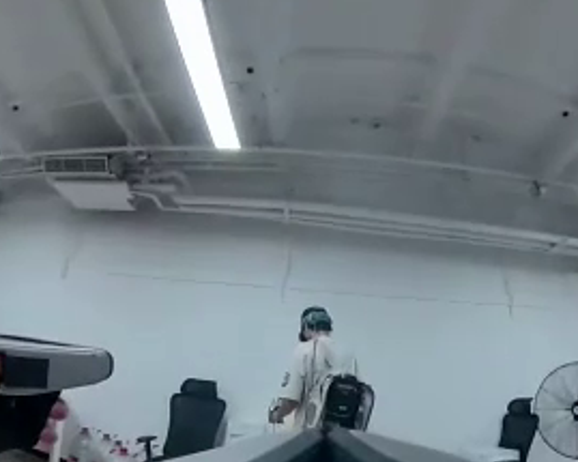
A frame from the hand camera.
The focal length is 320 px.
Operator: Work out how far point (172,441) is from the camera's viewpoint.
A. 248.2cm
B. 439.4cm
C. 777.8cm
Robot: A
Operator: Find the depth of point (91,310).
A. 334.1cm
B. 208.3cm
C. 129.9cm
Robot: A
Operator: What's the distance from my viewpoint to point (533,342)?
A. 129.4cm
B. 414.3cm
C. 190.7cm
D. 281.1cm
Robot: D
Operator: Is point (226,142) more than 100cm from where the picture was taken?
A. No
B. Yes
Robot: B
